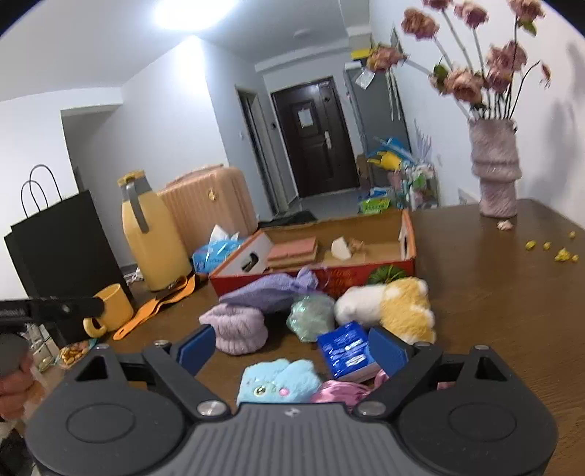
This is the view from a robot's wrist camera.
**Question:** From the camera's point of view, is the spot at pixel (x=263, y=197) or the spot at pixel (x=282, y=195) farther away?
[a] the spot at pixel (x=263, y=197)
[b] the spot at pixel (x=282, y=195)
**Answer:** [b]

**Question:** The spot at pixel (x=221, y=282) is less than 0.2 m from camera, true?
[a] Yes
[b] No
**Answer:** [b]

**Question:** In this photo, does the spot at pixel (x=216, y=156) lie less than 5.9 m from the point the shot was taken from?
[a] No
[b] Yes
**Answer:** [b]

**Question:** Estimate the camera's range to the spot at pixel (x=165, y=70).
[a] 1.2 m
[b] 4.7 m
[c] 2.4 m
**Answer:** [c]

